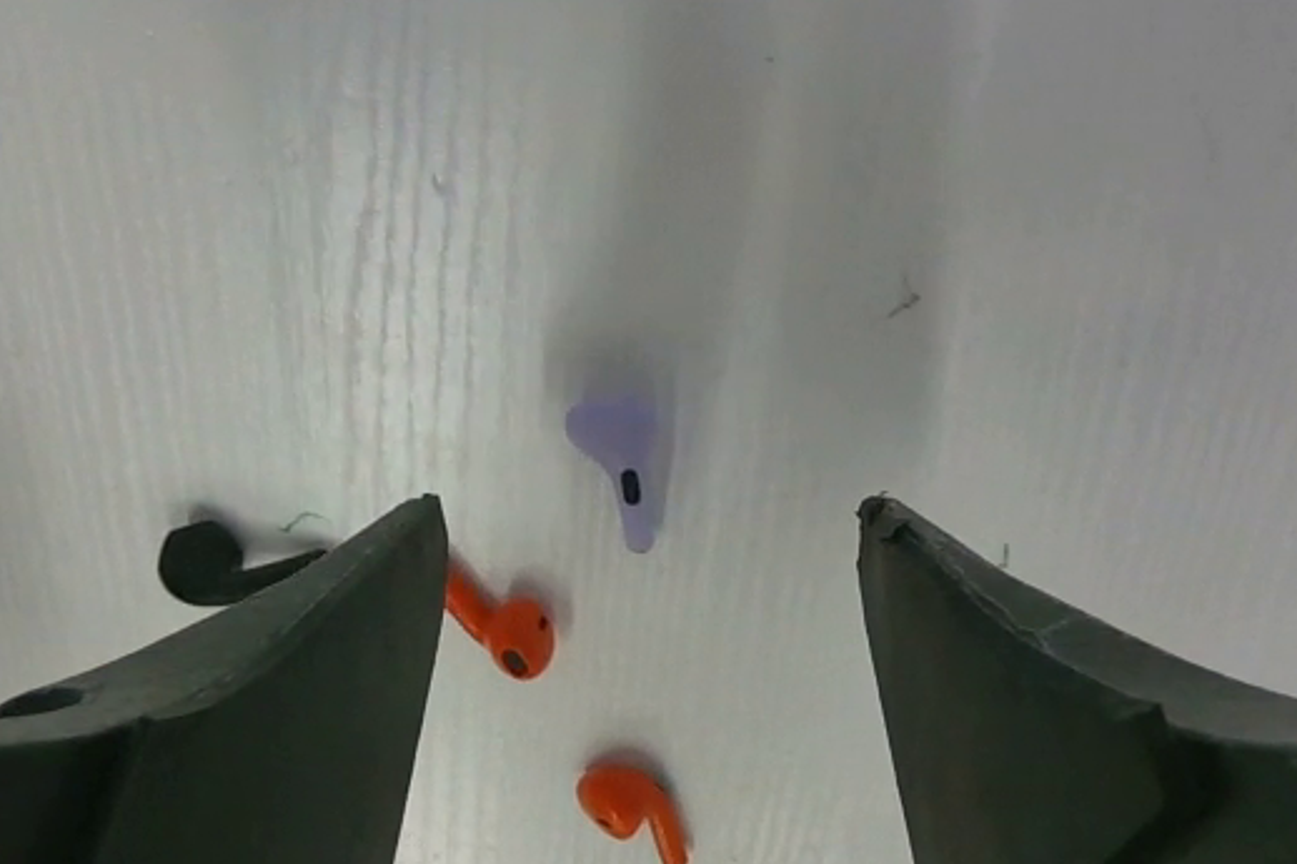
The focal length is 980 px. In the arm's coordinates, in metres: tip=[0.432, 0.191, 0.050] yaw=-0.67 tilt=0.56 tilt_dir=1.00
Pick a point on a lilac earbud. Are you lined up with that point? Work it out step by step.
Lilac earbud: pixel (609, 429)
Spot straight below the gripper: (664, 432)
Error right in the picture ≈ -0.010 m
Error up in the picture ≈ 0.000 m
Picture right, in the arm's axes = (cos(yaw), sin(yaw)) = (cos(-0.67), sin(-0.67)) = (0.784, -0.621)
Picture up, in the arm's axes = (-sin(yaw), cos(yaw)) = (0.621, 0.784)
Move = error right * picture right + error up * picture up = -0.010 * (0.784, -0.621) + 0.000 * (0.621, 0.784) = (-0.008, 0.006) m
Goal = tip + move = (0.432, 0.191) + (-0.008, 0.006) = (0.424, 0.197) m
Distance to move = sqrt((-0.008)^2 + 0.006^2) = 0.010 m
Lined up (within 0.02 m)? 0.010 < 0.02, so yes
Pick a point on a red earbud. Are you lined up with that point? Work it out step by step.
Red earbud: pixel (622, 797)
Spot straight below the gripper: (664, 432)
Error right in the picture ≈ -0.008 m
Error up in the picture ≈ -0.082 m
Picture right, in the arm's axes = (cos(yaw), sin(yaw)) = (cos(-0.67), sin(-0.67)) = (0.784, -0.621)
Picture up, in the arm's axes = (-sin(yaw), cos(yaw)) = (0.621, 0.784)
Move = error right * picture right + error up * picture up = -0.008 * (0.784, -0.621) + (-0.082) * (0.621, 0.784) = (-0.057, -0.059) m
Goal = tip + move = (0.432, 0.191) + (-0.057, -0.059) = (0.375, 0.132) m
Distance to move = sqrt((-0.057)^2 + (-0.059)^2) = 0.082 m
Lined up (within 0.02 m)? 0.082 >= 0.02, so no
